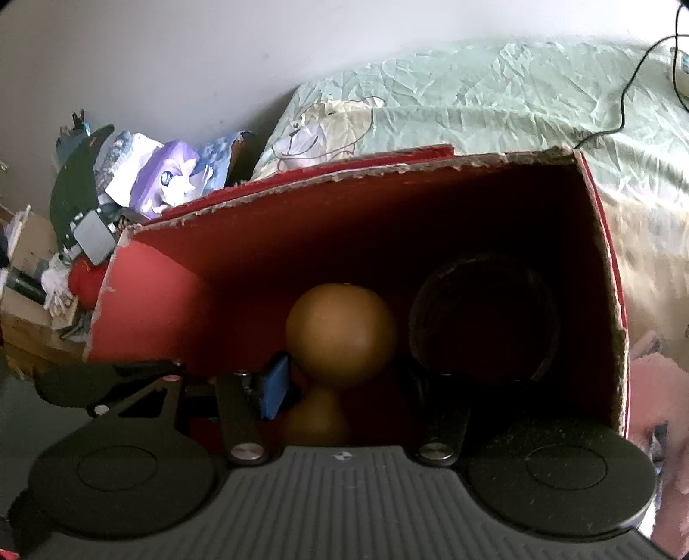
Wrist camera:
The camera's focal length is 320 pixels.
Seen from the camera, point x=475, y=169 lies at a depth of 110 mm.
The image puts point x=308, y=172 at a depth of 139 mm.
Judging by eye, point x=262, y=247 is 198 mm from the camera.
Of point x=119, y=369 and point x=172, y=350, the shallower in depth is point x=119, y=369.
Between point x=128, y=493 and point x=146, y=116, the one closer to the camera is point x=128, y=493.
